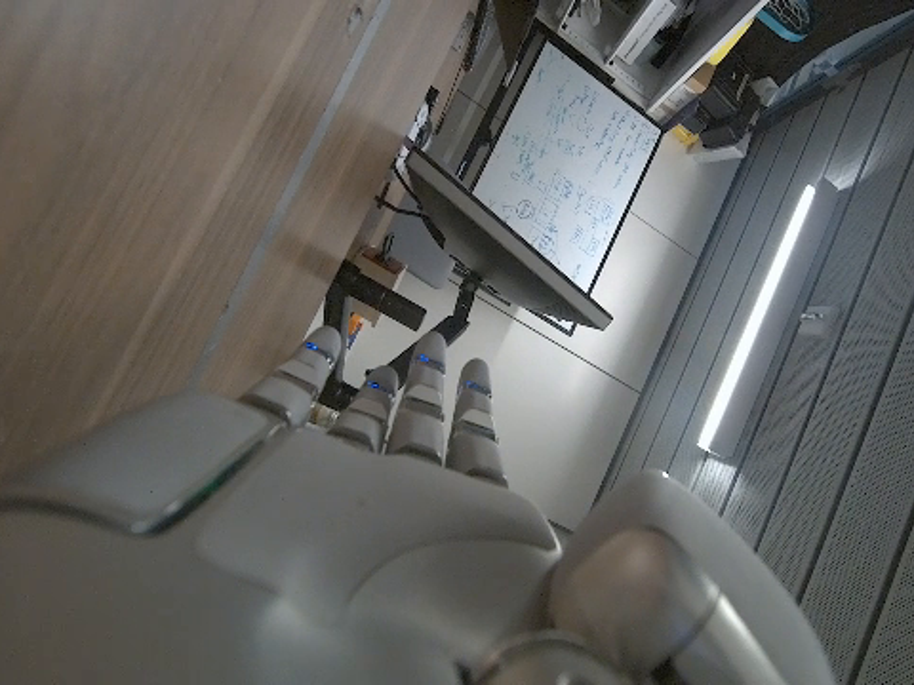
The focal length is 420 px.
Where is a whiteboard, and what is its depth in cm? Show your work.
Pixel: (556, 183)
Opposite edges: (499, 133), (631, 197)
Apparent size = √((631 − 499)² + (197 − 133)²) = 147 px
Real size ≈ 76.6 cm
Depth = focal length × real size ÷ apparent size = 420 × 76.6 ÷ 147 = 218.9 cm
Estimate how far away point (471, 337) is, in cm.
227.4
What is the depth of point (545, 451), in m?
2.48
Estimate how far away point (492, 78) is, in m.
2.19
